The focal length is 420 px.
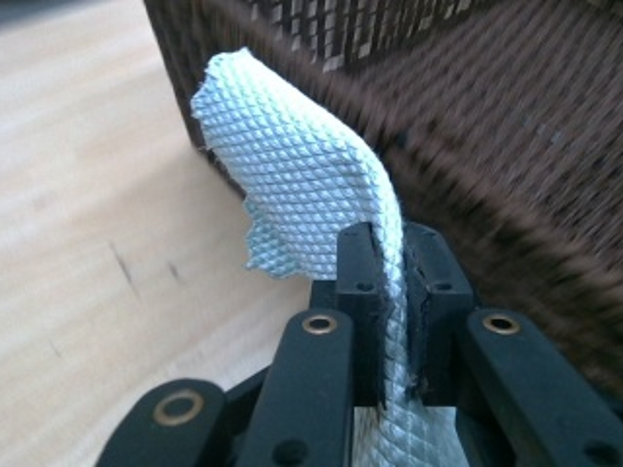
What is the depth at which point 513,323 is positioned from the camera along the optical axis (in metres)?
0.069

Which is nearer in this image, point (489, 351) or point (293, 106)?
point (489, 351)

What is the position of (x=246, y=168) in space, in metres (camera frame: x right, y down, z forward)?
(-0.019, -0.020, 0.129)

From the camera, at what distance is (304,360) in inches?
2.50

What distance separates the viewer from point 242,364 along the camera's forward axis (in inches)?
7.86

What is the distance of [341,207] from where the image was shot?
0.111m

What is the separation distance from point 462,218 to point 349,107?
52mm

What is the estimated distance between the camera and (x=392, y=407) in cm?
8.2

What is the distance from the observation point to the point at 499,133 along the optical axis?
27.7 cm

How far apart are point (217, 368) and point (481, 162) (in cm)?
19.7

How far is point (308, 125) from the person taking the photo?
10.7 cm

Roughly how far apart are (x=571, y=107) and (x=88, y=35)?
15.16 inches

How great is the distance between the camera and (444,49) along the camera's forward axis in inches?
13.00

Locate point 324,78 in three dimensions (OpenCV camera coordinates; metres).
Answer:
(0.005, -0.054, 0.146)

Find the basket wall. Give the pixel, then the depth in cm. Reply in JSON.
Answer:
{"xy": [561, 176], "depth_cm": 25.5}

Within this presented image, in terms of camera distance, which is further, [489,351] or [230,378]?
[230,378]

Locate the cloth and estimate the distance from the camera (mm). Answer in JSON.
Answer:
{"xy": [306, 183], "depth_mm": 114}

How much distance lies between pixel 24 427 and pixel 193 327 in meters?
0.078

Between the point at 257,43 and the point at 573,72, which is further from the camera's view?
the point at 573,72
